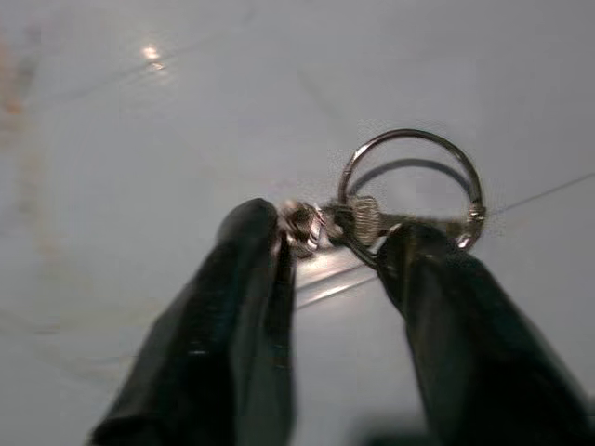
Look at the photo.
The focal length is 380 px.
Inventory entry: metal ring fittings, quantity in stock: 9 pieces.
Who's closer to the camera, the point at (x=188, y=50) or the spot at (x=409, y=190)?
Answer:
spot at (x=409, y=190)
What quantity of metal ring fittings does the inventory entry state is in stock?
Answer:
The inventory entry states that 9 pieces are in stock.
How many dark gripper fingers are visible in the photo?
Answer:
Two dark gripper fingers are visible.
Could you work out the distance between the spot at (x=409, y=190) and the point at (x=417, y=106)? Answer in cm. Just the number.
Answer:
3.3
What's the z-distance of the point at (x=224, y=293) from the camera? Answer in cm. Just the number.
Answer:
6.4
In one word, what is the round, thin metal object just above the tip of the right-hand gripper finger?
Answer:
Ring
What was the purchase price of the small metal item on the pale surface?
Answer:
The price of the metal item cannot be determined from the photo.
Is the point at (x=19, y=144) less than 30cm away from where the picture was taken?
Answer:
yes
